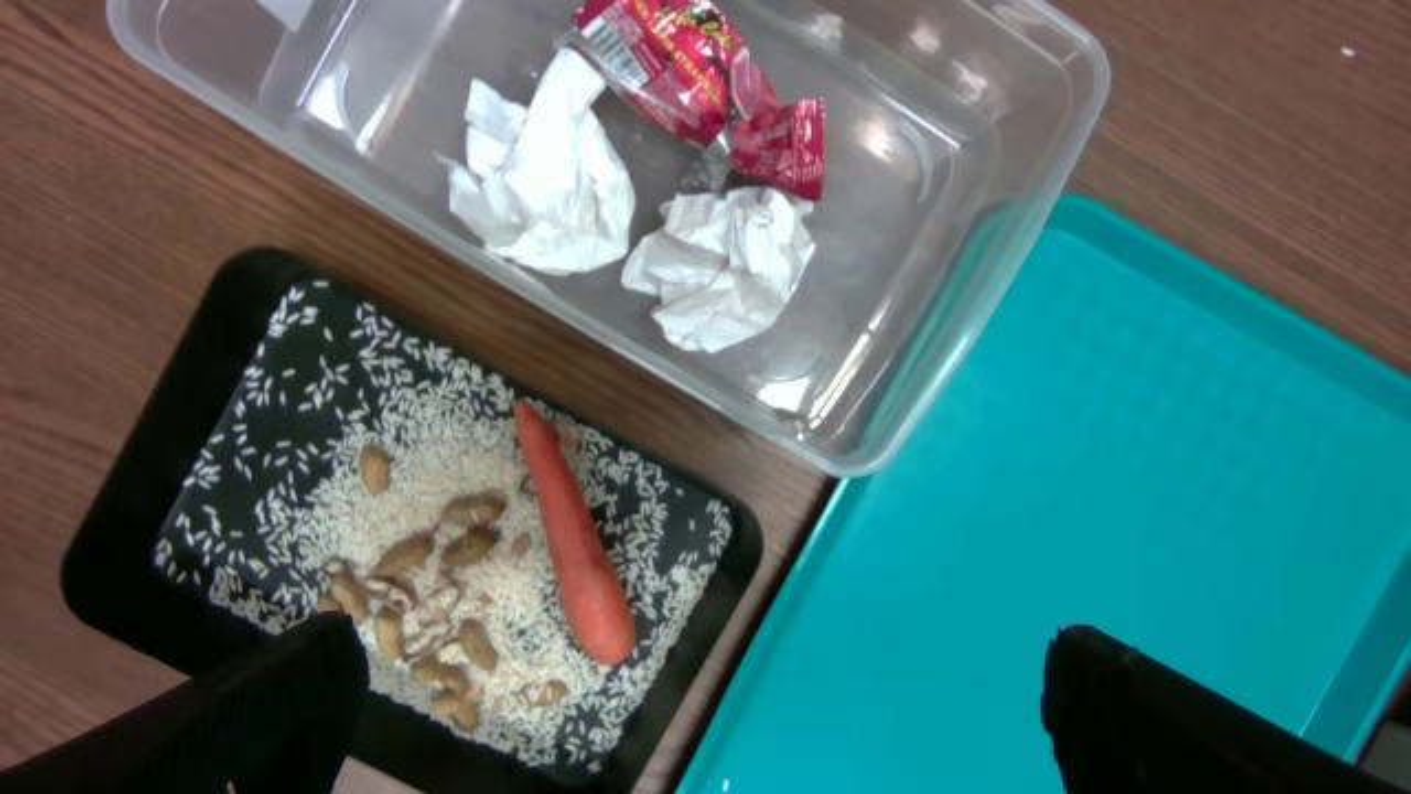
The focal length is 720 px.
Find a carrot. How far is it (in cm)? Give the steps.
Pixel: (596, 598)
Edges: (528, 404), (614, 663)
Apparent span = √((614 - 528)² + (663 - 404)²) = 273 px
Real span ≈ 12.8 cm
Distance from the camera = focal length × real span / apparent span = 720 × 12.8 / 273 = 33.8 cm
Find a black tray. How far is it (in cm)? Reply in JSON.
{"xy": [120, 596], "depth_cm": 34.3}
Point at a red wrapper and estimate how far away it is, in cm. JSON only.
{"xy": [664, 45], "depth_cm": 31.7}
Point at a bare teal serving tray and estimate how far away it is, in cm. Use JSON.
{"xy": [1143, 486], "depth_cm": 36.8}
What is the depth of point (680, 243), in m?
0.320
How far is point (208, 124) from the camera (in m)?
0.341
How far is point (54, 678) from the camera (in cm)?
34.8
